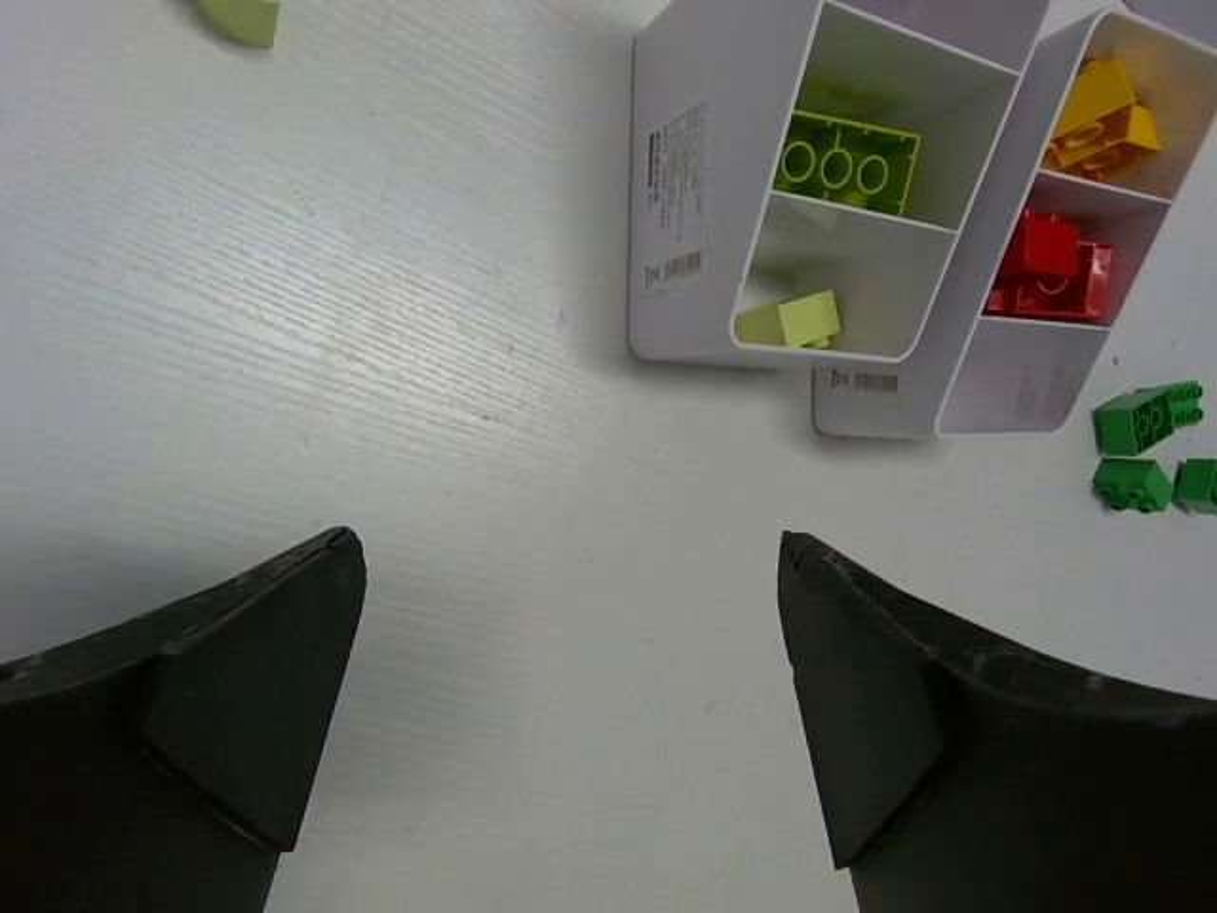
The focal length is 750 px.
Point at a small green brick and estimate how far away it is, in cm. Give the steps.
Pixel: (1126, 484)
Edge pixels: (1131, 508), (1134, 460)
Span in the image = √((1134 − 1131)² + (508 − 460)²) = 48 px
Physical span ≈ 3.1 cm
Depth = focal length × physical span ÷ span in the image = 750 × 3.1 ÷ 48 = 48.4 cm
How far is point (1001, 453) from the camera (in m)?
0.44
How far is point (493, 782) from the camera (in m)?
0.30
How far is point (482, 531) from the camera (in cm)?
29.6
